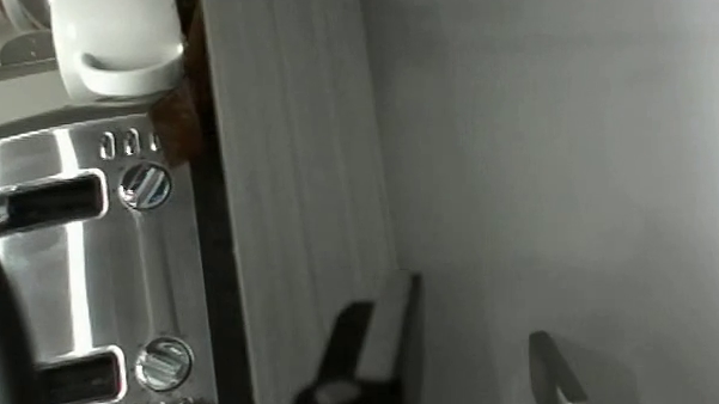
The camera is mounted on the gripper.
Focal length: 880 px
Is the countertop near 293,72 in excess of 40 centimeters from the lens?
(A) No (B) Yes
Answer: A
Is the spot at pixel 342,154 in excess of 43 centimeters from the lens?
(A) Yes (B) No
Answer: B
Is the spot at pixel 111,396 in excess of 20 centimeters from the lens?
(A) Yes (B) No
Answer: A
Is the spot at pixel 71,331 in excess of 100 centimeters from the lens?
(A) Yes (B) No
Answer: B
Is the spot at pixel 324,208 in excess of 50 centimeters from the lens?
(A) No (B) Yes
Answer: A
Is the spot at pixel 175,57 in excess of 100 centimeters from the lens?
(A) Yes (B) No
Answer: B
